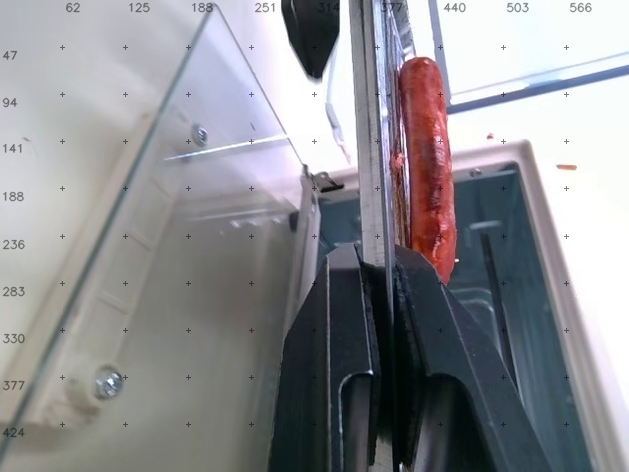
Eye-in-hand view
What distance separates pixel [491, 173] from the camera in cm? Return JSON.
{"estimate_cm": 25.4}
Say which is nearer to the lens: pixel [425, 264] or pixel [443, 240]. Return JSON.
{"estimate": "pixel [425, 264]"}
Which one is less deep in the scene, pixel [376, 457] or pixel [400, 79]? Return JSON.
{"estimate": "pixel [376, 457]"}
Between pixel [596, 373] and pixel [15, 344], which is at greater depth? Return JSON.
{"estimate": "pixel [596, 373]"}
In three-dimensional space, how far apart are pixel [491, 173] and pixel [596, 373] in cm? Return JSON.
{"estimate_cm": 13.4}
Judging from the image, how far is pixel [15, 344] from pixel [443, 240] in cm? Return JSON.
{"estimate_cm": 14.2}
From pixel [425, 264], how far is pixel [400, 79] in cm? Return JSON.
{"estimate_cm": 9.8}
